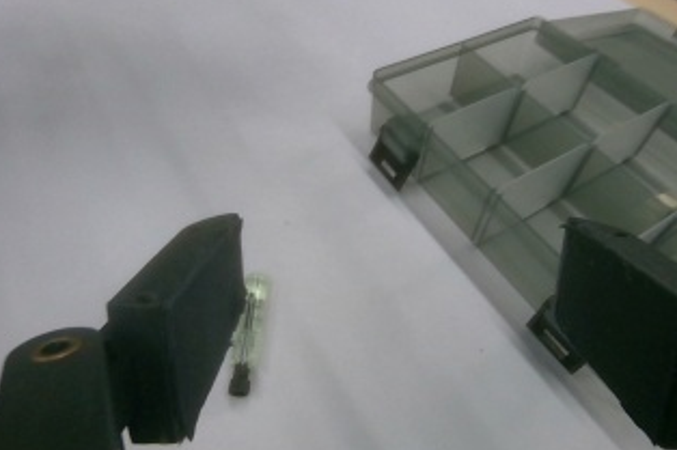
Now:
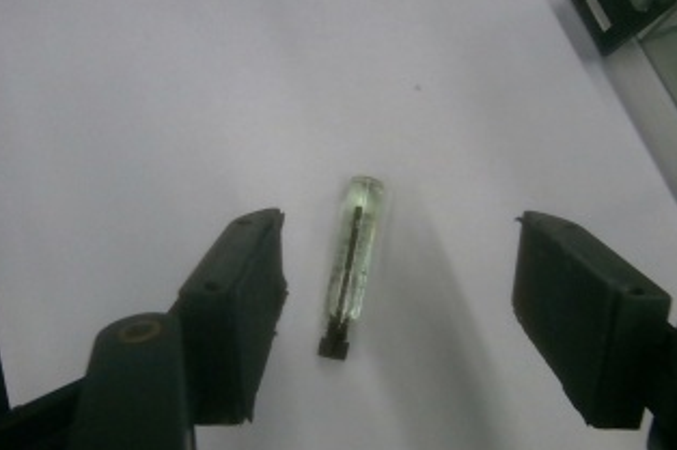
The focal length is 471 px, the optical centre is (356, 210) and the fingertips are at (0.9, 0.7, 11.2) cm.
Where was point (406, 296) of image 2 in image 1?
[293, 356]
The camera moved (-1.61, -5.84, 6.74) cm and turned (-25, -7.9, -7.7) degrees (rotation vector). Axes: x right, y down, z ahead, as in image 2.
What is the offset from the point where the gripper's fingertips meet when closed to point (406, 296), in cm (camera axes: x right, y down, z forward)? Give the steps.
Same point in image 1: (293, 356)
Lens distortion: small
Corrected for the turn = (293, 356) rotated by (25, 7.9, 7.7) degrees = (356, 141)
Shift in y = 141 − 296 = -155 px
Pixels from centre = 141 − 210 = -69 px
Depth = (focal length × move down − pixels from centre × move ahead) ÷ shift = (471 × (-5.84) − (-69) × 6.74) ÷ (-155) = (-2750.64 − (-465.06)) ÷ (-155) = -2285.58 ÷ (-155) = 14.7 cm
Right of the camera = (x − centre x) × depth ÷ focal length = (406 − 356) × 14.7 ÷ 471 = 1.6 cm
Down from the camera = (y − centre y) × depth ÷ focal length = (296 − 210) × 14.7 ÷ 471 = 2.7 cm
Offset = (right, down, depth) − fingertips = (1.6, 2.7, 14.7) − (0.9, 0.7, 11.2) = (0.7, 2.0, 3.5) cm
Between the fingers? no
